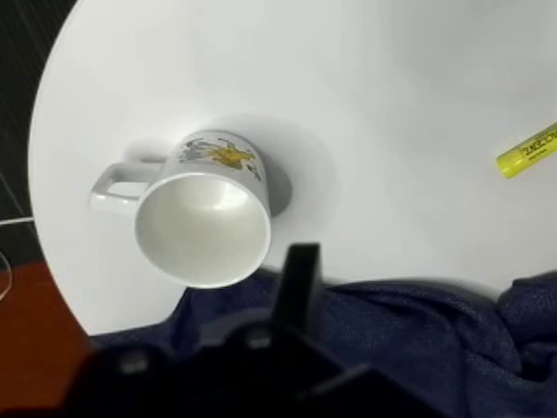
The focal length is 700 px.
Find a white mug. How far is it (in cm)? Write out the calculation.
Pixel: (200, 201)
Opposite edges: (167, 159), (215, 286)
Size in the image = sqrt((215 - 167)^2 + (286 - 159)^2) = 136 px
Actual size ≈ 10.0 cm
Distance = focal length * actual size / size in the image = 700 * 10.0 / 136 = 51.5 cm
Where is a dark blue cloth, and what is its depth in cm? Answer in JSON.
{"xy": [549, 353], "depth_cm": 63.5}
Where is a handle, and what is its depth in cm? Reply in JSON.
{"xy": [131, 171], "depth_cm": 53.0}
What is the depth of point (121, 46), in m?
0.495
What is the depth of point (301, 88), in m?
0.528
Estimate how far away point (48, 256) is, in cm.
57.6
